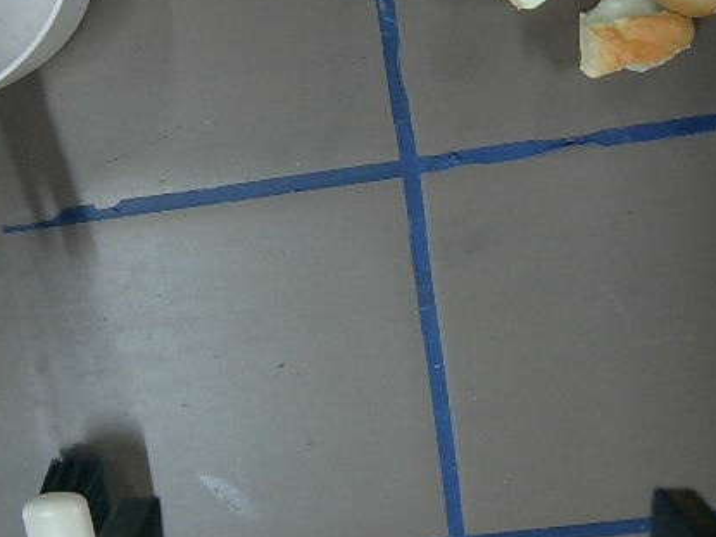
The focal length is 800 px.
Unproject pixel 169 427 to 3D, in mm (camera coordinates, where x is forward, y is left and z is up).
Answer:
(509, 118, -100)

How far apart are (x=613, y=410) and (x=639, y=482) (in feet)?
0.163

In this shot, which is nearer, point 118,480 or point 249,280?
point 249,280

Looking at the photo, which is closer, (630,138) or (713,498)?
(630,138)

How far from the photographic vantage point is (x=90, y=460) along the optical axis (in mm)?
515

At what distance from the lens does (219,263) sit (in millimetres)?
483

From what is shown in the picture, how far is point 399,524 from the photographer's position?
51.5 cm

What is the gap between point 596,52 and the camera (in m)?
0.414

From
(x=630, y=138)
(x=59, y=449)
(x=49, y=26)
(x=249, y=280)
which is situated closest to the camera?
(x=49, y=26)

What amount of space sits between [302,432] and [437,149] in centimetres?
19.3

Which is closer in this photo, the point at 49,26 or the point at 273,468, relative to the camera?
the point at 49,26

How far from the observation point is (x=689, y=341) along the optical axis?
0.479 m

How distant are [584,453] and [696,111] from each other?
0.212 m

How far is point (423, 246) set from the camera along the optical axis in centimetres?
47.4

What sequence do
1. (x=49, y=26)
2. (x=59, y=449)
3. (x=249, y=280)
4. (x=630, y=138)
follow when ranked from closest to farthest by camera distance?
1. (x=49, y=26)
2. (x=630, y=138)
3. (x=249, y=280)
4. (x=59, y=449)

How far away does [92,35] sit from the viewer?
0.457 m

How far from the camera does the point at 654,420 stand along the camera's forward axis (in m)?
0.491

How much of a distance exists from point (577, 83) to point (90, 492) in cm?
37.8

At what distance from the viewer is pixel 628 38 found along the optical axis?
15.85 inches

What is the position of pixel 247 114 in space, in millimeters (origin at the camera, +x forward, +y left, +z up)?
(462, 64, 89)

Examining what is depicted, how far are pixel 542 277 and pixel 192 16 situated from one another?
0.831 ft

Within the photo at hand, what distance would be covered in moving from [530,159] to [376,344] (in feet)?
0.467

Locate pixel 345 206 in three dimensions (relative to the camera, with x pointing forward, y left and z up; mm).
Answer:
(471, 7, 37)
